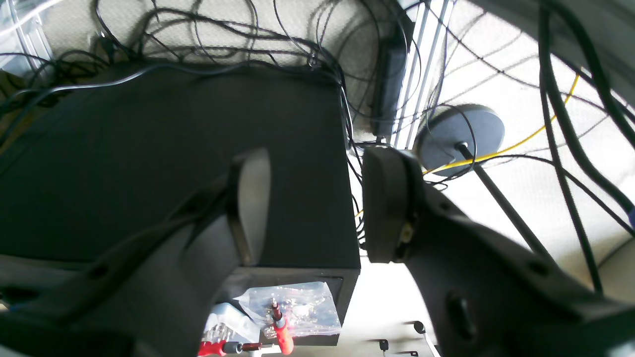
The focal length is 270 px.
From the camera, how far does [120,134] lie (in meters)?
0.373

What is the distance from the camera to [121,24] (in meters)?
0.542

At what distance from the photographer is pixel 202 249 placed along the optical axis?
0.254ft

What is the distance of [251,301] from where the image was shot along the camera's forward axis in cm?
27.6

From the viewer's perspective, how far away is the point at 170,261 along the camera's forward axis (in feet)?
0.220

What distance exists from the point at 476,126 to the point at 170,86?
693 millimetres

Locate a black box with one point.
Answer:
(168,163)

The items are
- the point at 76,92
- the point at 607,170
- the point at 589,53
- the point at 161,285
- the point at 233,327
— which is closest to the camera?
the point at 161,285

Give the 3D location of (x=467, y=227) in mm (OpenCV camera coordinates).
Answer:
(38, 12, 70)

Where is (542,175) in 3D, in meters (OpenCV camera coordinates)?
(0.650, -0.017, 0.792)

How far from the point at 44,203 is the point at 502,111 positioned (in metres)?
0.848

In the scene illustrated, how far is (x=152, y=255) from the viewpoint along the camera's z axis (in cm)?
6.2

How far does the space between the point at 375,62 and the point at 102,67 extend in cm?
59.6

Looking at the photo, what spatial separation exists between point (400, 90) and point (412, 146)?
180 mm

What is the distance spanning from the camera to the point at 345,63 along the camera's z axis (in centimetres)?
57.8

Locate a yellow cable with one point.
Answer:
(526, 139)

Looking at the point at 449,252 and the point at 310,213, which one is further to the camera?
the point at 310,213

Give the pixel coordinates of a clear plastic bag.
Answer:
[292, 307]

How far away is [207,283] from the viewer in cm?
8.2

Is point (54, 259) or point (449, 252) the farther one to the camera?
point (54, 259)
